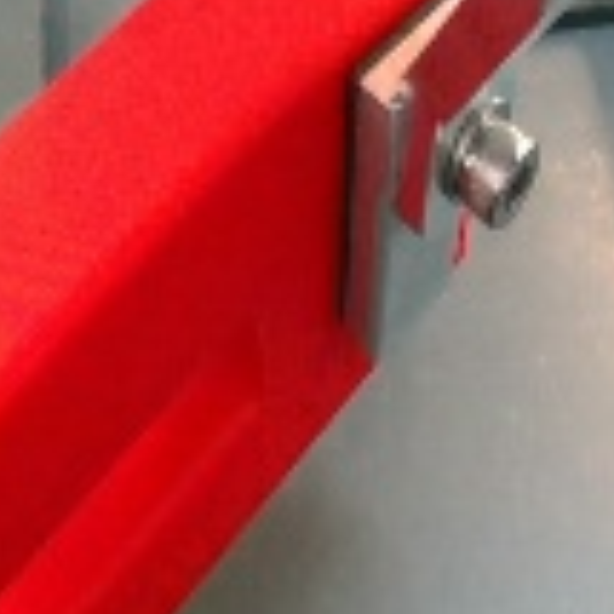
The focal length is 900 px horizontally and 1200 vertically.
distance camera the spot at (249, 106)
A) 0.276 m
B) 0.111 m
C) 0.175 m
B
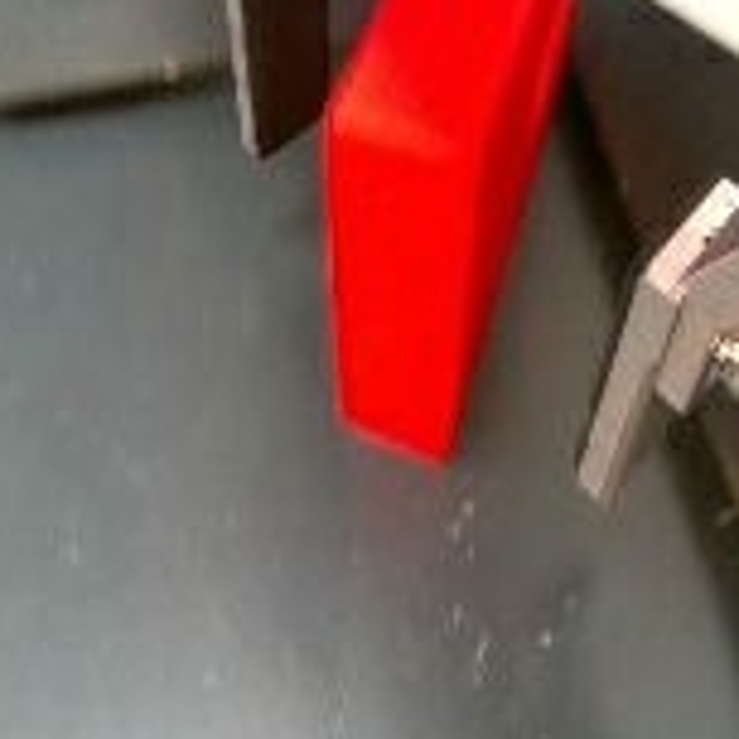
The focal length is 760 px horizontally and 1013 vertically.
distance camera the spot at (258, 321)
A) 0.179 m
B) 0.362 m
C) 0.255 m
A
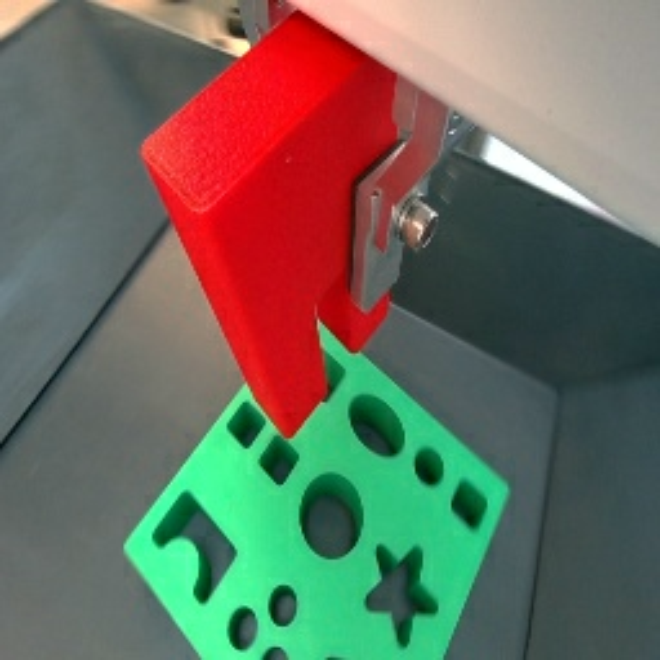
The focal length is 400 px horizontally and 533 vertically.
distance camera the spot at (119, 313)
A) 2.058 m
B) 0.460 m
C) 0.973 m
B
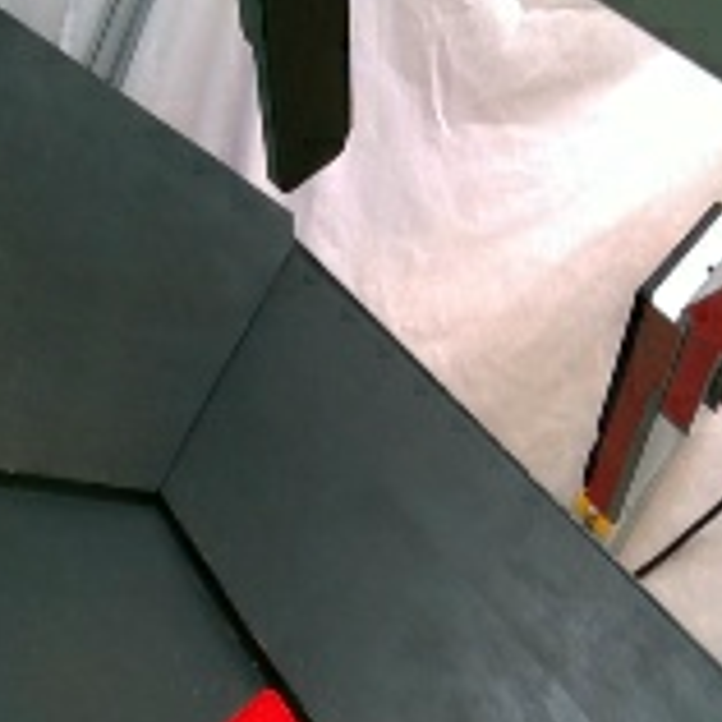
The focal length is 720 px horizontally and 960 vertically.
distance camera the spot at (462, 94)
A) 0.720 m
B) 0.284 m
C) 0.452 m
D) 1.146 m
A
